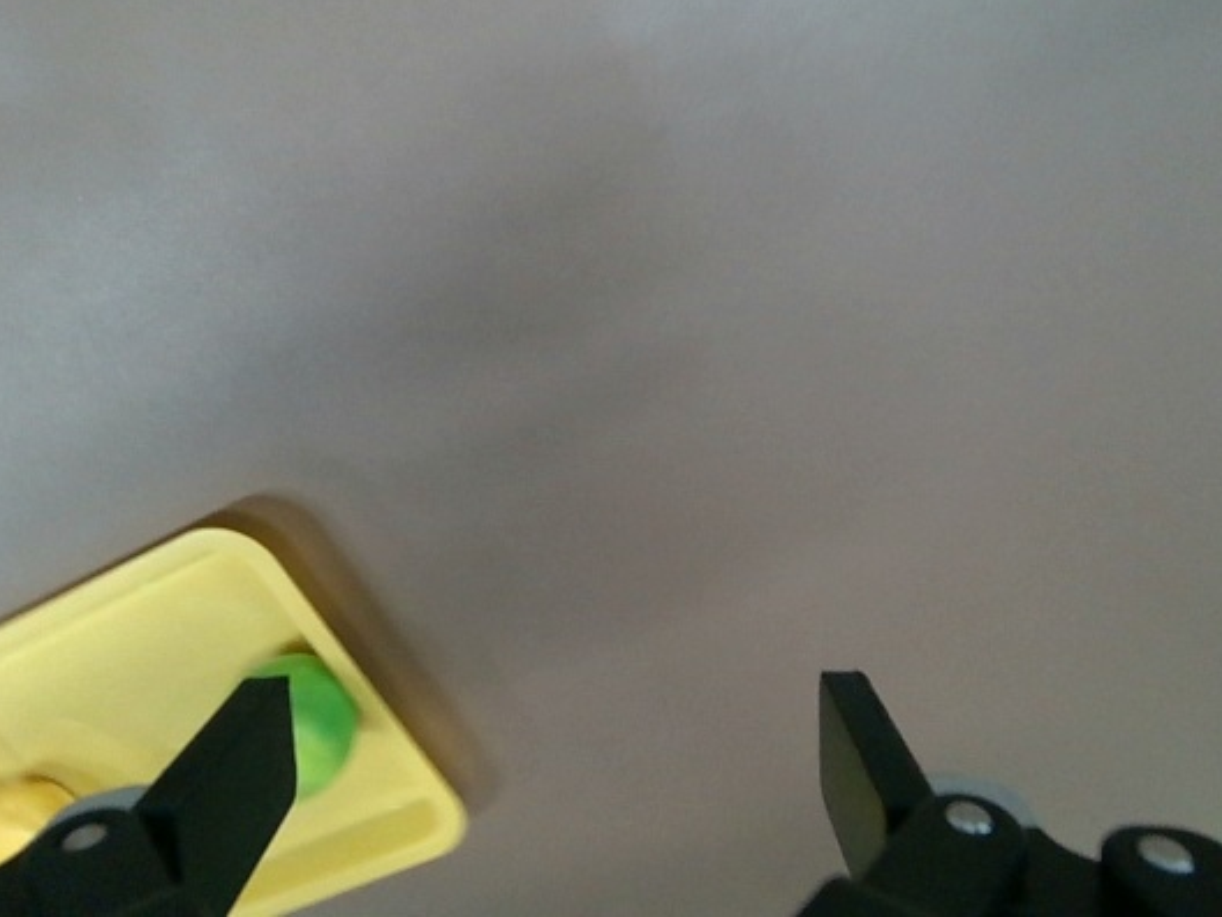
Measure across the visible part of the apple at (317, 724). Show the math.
Physical size ≈ 7.6 cm
Edges: (292, 654), (336, 776)
Size in the image = √((336 - 292)² + (776 - 654)²) = 130 px
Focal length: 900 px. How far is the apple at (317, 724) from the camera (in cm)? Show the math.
Depth = focal length · physical size / size in the image = 900 · 7.6 / 130 = 52.6 cm
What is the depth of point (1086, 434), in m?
0.477
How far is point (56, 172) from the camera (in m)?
0.461
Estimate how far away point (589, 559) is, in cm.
52.6
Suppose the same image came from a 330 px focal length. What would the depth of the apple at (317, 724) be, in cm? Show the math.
Depth = focal length · physical size / size in the image = 330 · 7.6 / 130 = 19.3 cm
